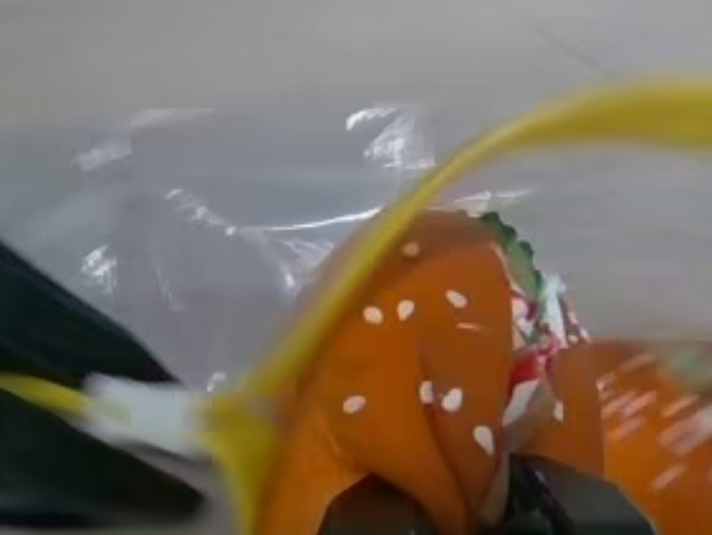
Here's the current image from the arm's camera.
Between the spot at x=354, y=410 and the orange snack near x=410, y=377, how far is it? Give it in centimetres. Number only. 0.6
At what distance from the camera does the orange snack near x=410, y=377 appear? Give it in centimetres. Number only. 8.7
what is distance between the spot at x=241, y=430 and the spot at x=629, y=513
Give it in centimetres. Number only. 4.2
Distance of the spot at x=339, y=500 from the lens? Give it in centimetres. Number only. 8.1
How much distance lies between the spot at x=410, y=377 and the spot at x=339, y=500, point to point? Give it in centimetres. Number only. 1.3
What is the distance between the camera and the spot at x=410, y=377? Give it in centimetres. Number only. 8.7
